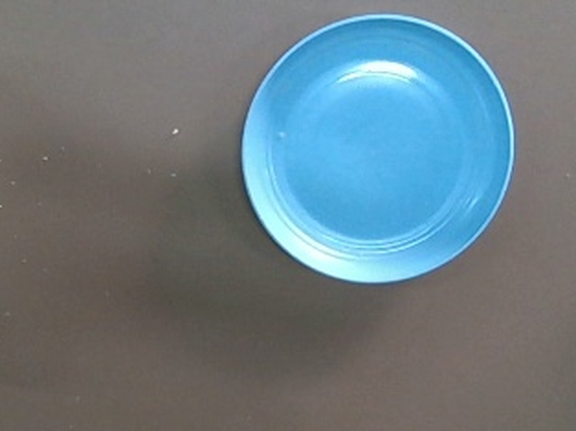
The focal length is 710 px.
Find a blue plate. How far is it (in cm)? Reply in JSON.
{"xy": [378, 147], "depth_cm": 53.9}
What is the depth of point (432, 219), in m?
0.547
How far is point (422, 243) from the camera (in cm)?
54.8
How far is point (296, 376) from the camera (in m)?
0.594
